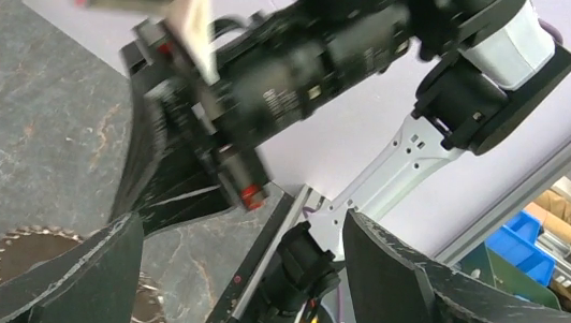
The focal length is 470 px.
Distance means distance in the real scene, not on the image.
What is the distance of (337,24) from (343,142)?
0.642 meters

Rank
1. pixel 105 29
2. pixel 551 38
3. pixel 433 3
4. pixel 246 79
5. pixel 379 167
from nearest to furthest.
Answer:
pixel 246 79
pixel 433 3
pixel 551 38
pixel 379 167
pixel 105 29

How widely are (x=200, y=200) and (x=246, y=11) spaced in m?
0.623

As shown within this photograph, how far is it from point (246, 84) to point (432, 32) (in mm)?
112

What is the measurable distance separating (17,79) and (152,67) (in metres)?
0.633

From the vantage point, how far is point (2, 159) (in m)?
0.591

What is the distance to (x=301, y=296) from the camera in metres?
0.627

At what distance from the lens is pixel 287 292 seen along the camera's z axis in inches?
24.74

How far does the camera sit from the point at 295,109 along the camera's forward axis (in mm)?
243

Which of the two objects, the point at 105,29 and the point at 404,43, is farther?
the point at 105,29

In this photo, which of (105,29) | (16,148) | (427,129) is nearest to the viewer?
(427,129)

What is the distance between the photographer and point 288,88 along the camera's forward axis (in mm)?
234

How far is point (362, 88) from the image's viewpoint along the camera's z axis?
813mm

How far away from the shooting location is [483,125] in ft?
1.532

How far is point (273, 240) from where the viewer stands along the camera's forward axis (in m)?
0.771

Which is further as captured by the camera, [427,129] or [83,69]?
[83,69]

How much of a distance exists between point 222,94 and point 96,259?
0.122 metres

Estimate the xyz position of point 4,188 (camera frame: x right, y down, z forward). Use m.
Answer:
(-0.358, 0.034, 0.561)

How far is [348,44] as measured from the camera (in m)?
0.237

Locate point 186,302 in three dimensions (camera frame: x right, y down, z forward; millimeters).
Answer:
(-130, 183, 591)

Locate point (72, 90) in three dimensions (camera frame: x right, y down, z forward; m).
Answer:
(-0.366, -0.122, 0.768)

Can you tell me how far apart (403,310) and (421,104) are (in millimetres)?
429
